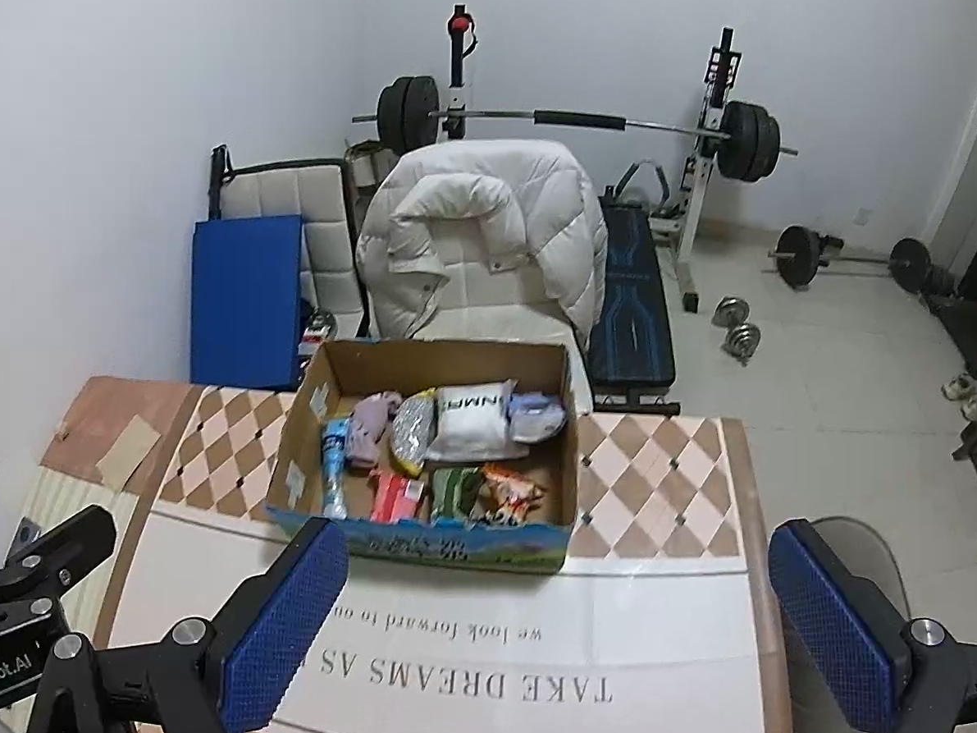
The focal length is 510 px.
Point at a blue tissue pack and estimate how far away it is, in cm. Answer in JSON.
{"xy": [535, 415], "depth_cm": 57.2}
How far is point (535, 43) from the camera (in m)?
1.658
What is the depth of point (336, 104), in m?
1.556
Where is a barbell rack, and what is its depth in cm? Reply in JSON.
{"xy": [562, 120], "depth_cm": 162.1}
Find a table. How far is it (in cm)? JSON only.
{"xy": [644, 469], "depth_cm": 63.3}
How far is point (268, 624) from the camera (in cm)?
7.4
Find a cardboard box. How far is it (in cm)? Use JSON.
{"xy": [299, 428], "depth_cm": 54.2}
